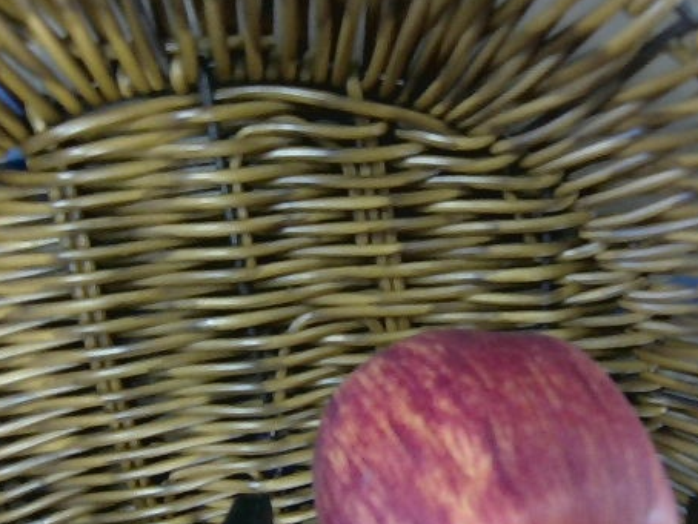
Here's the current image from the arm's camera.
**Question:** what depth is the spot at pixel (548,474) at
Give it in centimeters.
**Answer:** About 10.1 centimeters from the camera.

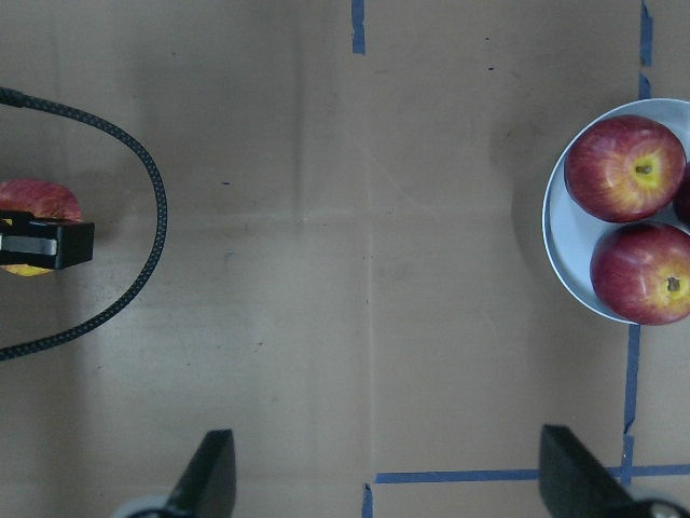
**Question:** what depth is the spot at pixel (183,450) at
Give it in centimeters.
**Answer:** About 44.8 centimeters from the camera.

